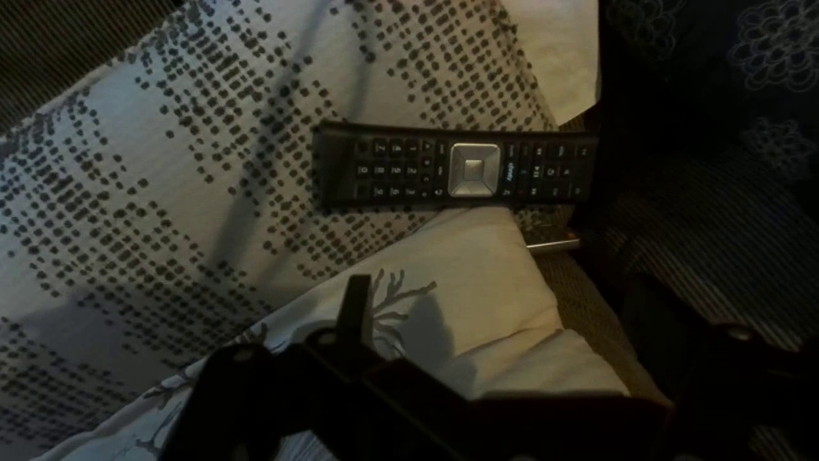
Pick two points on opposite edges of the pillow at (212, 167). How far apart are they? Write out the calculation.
True size ≈ 18.7 cm
Opposite edges: (136, 43), (292, 298)
Size in the image = √((292 - 136)² + (298 - 43)²) = 299 px
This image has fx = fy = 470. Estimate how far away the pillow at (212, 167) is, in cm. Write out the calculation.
Depth = focal length · true size / size in the image = 470 · 18.7 / 299 = 29.4 cm
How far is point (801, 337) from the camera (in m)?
0.34
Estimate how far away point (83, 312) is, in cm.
29.6
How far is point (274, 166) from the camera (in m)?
0.28
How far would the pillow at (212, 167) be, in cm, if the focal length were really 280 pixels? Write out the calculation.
Depth = focal length · true size / size in the image = 280 · 18.7 / 299 = 17.5 cm
